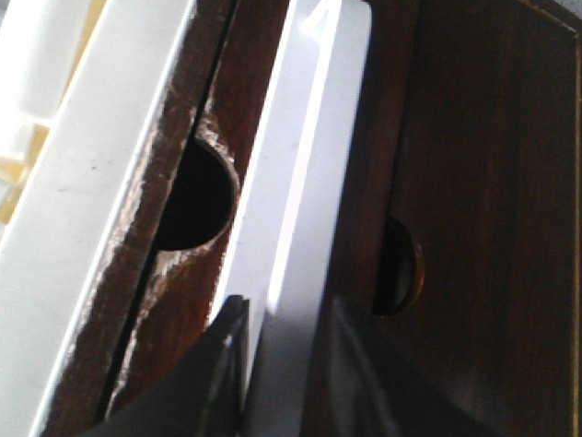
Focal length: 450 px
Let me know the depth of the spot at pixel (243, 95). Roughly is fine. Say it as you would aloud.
One hundred sixty-eight millimetres
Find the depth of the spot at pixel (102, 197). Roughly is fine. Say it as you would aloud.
One hundred forty-five millimetres
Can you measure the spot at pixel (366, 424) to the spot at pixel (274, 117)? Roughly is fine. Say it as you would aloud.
Ninety-six millimetres
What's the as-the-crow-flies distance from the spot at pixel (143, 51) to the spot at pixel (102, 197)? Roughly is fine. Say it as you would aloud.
Fifty-six millimetres
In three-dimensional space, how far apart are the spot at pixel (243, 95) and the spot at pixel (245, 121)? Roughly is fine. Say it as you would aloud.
Ten millimetres
